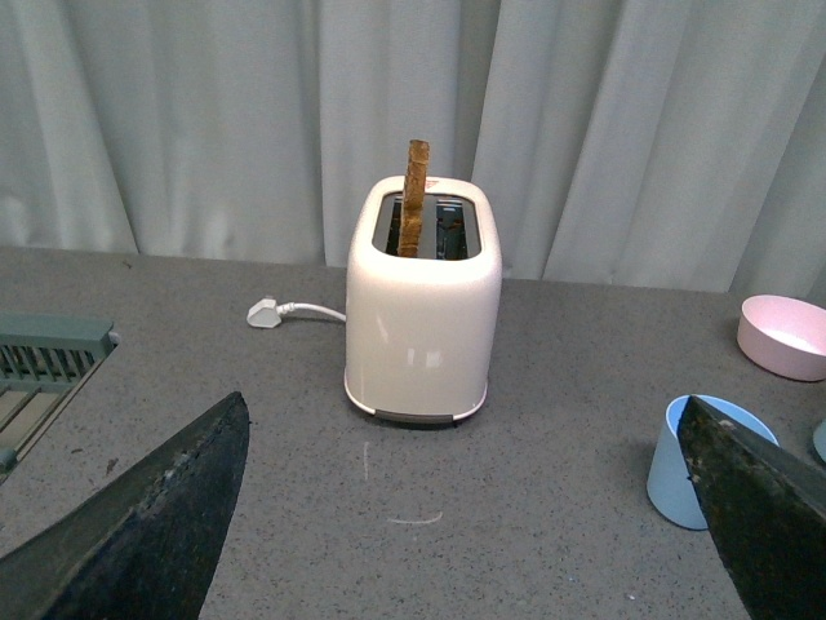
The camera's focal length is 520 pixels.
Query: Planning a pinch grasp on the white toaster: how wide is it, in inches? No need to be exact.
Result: about 5 inches
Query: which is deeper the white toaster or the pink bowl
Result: the pink bowl
